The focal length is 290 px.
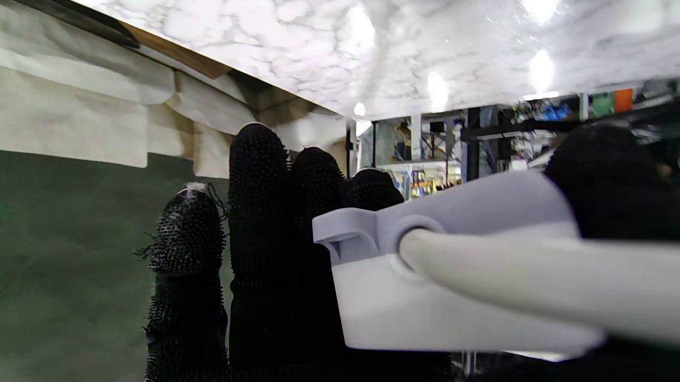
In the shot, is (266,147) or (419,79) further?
(419,79)

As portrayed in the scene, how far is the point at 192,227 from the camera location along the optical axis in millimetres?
90

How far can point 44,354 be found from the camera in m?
0.46

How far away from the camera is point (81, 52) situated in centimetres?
56.3

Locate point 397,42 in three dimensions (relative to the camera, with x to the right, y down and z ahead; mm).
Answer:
(92, -217, 411)

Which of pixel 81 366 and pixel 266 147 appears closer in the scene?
pixel 266 147

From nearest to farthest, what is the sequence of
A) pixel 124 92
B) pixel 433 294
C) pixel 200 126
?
pixel 433 294 → pixel 124 92 → pixel 200 126

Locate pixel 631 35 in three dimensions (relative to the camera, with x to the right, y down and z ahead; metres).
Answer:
(0.405, -0.217, 0.385)

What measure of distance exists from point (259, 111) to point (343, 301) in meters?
1.06

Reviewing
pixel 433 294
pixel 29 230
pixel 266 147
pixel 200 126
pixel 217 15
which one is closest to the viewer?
pixel 433 294

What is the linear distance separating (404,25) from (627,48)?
13.68 inches

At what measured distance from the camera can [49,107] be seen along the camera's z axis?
0.51 m

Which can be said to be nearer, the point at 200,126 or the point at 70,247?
the point at 70,247

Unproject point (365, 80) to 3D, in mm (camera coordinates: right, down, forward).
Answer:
(62, -220, 558)

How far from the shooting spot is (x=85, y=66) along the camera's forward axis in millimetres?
565

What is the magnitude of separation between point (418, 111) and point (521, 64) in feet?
0.97

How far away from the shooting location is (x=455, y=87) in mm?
587

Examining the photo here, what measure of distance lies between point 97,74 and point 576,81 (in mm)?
945

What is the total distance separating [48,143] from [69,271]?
231mm

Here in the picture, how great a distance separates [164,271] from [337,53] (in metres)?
0.44

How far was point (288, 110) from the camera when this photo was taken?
3.954ft

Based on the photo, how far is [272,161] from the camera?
9.0cm

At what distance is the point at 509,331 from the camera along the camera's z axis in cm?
5.5
